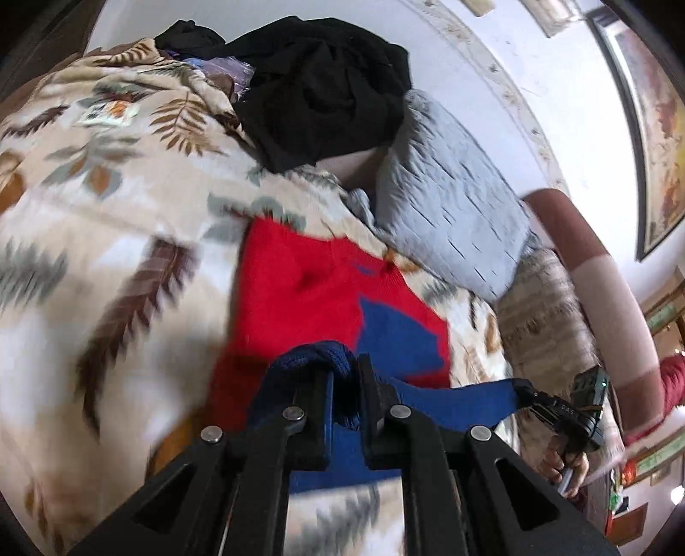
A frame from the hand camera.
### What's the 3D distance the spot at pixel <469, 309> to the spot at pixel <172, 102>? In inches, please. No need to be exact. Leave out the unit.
31

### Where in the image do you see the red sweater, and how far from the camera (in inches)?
<300, 300>, 11 inches

